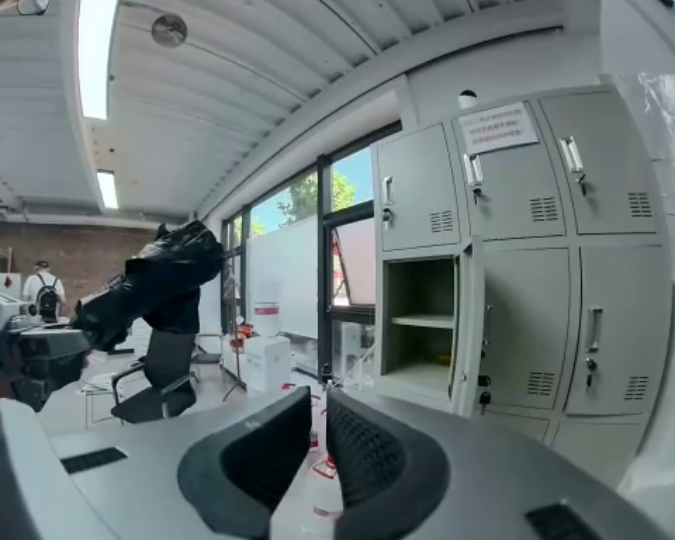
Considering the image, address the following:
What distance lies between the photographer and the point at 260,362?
1603 millimetres

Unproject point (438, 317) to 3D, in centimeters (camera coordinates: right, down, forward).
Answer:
(40.4, 18.3, 80.5)

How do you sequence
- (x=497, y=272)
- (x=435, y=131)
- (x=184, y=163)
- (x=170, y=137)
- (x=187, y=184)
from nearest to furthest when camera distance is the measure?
(x=497, y=272), (x=435, y=131), (x=170, y=137), (x=184, y=163), (x=187, y=184)

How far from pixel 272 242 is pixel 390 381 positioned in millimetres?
2429

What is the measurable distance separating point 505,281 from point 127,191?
4930mm

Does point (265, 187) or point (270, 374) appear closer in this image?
point (270, 374)

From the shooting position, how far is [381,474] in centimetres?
6.0

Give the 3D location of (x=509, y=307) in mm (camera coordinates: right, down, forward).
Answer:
(482, 96, 509)

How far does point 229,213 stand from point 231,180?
3.131 ft

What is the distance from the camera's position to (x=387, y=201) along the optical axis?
0.78 meters

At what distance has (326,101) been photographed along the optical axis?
159.3cm

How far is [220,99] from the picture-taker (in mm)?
1529

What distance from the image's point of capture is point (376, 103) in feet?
4.71

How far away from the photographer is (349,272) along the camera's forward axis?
2.05 metres

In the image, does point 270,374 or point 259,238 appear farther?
point 259,238

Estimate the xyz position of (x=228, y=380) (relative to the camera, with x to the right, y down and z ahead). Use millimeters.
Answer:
(-1537, 1576, 2566)

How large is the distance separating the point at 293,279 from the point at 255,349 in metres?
0.95

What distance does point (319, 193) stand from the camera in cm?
207.9

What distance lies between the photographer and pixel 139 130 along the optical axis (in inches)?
61.37

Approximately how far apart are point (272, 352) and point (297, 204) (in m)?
1.70

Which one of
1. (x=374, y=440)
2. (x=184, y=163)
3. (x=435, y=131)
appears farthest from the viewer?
(x=184, y=163)

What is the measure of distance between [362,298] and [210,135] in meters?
2.49

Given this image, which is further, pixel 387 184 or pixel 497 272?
pixel 387 184
